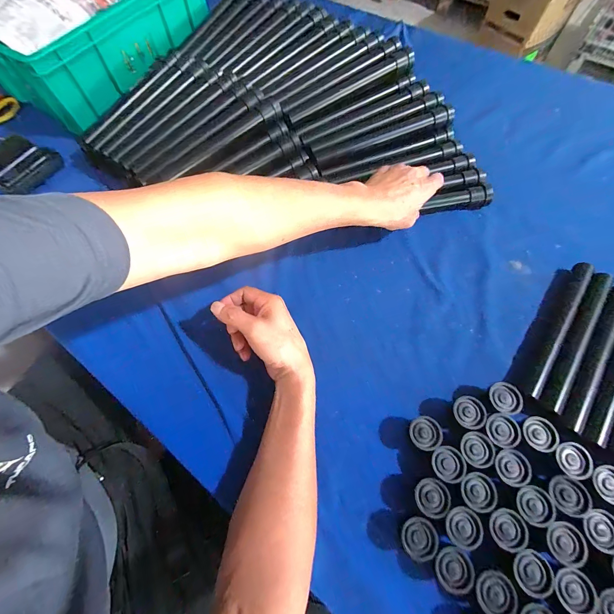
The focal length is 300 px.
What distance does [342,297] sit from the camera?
444 millimetres

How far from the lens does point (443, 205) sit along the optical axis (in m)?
0.481

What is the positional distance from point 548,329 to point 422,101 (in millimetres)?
423

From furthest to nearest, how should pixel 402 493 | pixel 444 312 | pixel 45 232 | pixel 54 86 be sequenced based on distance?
1. pixel 54 86
2. pixel 444 312
3. pixel 402 493
4. pixel 45 232

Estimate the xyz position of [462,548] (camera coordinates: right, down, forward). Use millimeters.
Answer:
(147, 231, 285)

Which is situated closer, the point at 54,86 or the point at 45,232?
the point at 45,232

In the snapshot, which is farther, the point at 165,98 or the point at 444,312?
the point at 165,98

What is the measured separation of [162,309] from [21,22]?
549 mm

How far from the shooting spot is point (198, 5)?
0.614 metres

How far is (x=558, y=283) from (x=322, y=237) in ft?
1.127

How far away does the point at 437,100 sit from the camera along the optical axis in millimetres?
512

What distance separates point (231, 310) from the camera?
347mm

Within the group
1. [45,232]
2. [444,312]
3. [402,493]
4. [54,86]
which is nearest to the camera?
[45,232]

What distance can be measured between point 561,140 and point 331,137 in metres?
0.419

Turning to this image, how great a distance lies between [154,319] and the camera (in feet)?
1.434

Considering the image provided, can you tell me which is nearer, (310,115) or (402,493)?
(402,493)

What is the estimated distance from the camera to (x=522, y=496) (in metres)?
0.305

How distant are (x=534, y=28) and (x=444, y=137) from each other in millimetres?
1487

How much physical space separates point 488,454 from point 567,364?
160mm

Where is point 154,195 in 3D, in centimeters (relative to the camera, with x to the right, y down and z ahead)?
(-12.3, -9.0, 23.6)

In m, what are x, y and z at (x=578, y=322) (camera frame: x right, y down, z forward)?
(0.355, 0.020, 0.390)

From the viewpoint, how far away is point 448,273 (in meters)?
0.442

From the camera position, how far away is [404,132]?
0.508 metres
